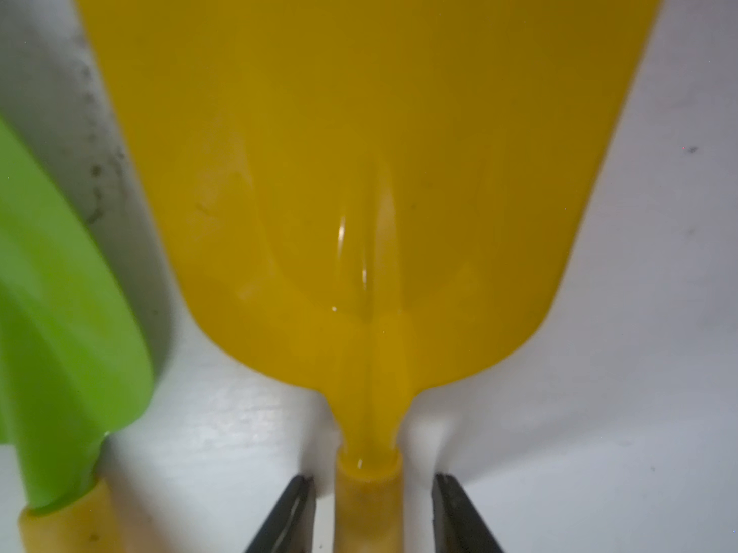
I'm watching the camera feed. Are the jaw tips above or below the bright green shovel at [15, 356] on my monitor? Below
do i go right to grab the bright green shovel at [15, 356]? No
